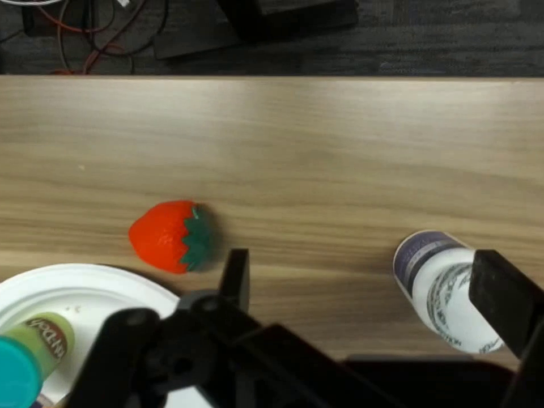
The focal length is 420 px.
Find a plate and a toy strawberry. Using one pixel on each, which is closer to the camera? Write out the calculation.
Plate: at (89, 277), depth: about 27.0 cm
Toy strawberry: at (162, 237), depth: about 24.0 cm
Depths: 24.0 < 27.0
Answer: toy strawberry
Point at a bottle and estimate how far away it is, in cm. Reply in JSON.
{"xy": [442, 290], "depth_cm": 19.1}
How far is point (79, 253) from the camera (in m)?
0.29
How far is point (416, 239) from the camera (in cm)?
25.4
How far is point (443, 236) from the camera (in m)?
0.24
